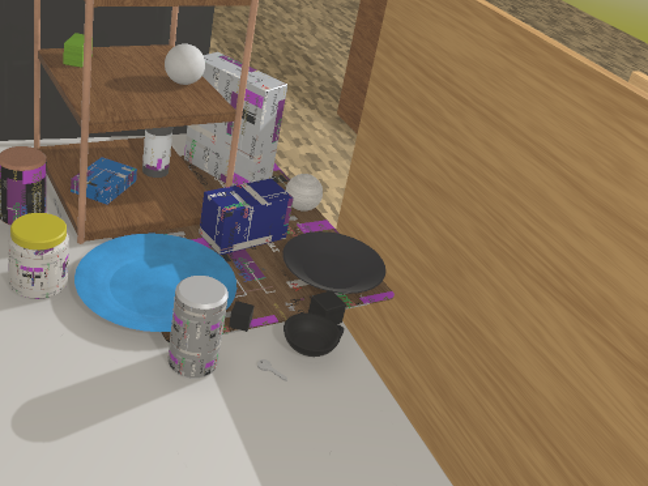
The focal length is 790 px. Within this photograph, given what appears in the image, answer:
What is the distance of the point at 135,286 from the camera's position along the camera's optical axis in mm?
1152

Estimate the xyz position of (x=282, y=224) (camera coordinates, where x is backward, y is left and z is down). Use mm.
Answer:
(-1314, 68, -32)

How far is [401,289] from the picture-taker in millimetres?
1696

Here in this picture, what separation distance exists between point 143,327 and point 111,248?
0.188m

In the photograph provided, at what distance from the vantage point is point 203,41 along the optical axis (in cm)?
163.3

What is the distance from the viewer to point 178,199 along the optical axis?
1.353 m

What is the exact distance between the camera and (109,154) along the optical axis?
4.712 feet

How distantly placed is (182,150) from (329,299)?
53.9cm

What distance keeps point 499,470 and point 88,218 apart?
843mm

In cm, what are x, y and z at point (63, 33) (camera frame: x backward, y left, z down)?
(-149.9, 50.9, -40.9)

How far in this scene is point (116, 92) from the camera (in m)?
1.224

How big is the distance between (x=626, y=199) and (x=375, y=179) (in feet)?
2.260

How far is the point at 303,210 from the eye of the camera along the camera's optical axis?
55.68 inches

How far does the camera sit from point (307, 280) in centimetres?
123.5

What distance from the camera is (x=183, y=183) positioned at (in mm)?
1400

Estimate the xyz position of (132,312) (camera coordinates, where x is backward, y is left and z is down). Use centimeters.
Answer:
(-110.1, 26.7, 9.7)

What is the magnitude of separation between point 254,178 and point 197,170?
0.426 ft
